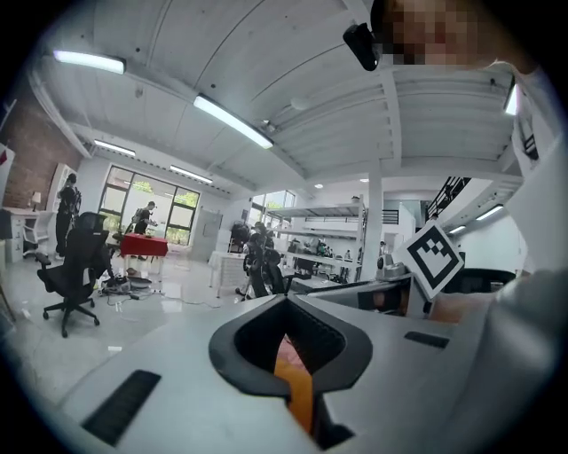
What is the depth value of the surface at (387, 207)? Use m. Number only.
6.624
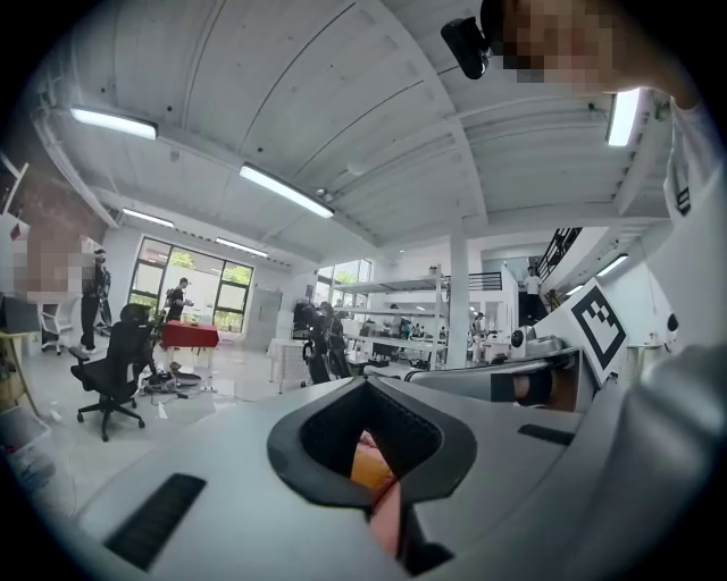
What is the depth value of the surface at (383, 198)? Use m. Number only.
2.160
